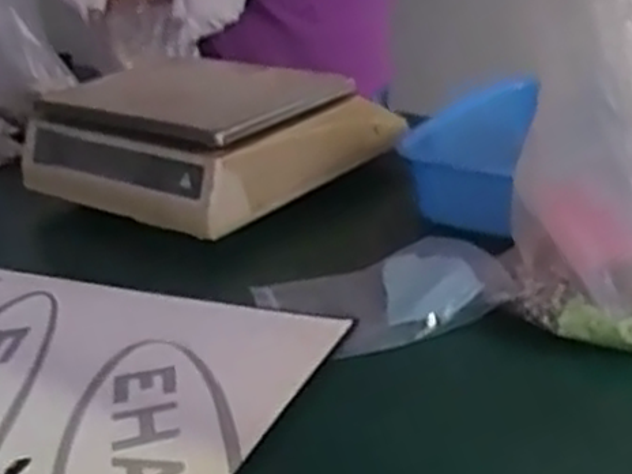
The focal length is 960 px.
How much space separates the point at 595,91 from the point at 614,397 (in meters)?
0.204

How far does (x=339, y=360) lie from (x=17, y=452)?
0.223 m

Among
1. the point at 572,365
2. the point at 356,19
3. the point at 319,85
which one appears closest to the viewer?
the point at 572,365

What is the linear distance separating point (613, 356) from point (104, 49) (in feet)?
2.431

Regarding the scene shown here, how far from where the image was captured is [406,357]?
0.668 metres

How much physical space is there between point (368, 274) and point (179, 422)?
223mm

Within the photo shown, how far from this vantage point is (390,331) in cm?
68.6

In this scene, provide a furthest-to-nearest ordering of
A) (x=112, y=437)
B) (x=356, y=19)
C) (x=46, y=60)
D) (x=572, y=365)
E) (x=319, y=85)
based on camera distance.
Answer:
(x=356, y=19) → (x=46, y=60) → (x=319, y=85) → (x=572, y=365) → (x=112, y=437)

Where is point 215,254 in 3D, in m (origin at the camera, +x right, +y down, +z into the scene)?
(-0.087, 0.015, 0.821)

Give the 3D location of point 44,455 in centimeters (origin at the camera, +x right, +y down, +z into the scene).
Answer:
(-16.1, 12.9, 55.6)

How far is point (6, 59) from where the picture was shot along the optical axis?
1.089 metres

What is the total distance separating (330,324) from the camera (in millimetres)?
688

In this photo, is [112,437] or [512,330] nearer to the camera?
[112,437]

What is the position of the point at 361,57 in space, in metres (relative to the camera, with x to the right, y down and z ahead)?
(0.060, -0.238, 1.284)

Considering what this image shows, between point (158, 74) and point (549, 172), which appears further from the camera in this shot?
point (158, 74)

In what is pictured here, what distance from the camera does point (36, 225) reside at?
0.910m

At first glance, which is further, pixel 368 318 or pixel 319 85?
pixel 319 85

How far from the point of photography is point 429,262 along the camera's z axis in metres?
0.743

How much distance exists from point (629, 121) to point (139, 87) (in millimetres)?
468

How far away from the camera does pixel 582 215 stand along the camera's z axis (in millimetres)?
665

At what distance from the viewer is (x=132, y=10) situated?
1122mm

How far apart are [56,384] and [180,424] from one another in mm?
101

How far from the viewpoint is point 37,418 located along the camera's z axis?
58.8 cm
